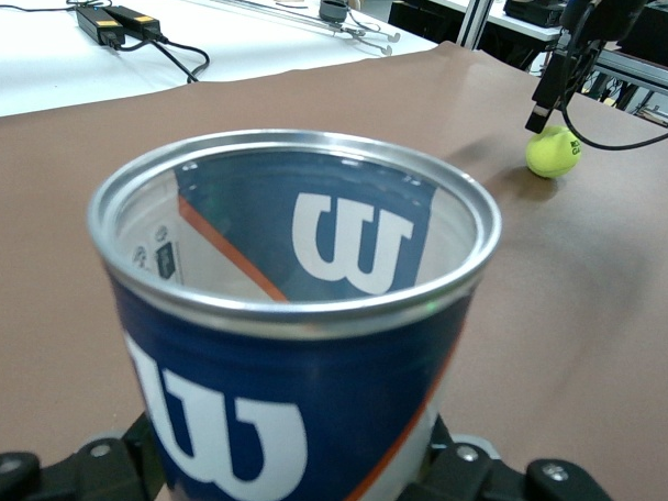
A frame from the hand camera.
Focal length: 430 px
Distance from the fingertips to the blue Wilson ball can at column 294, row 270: 0.061 metres.
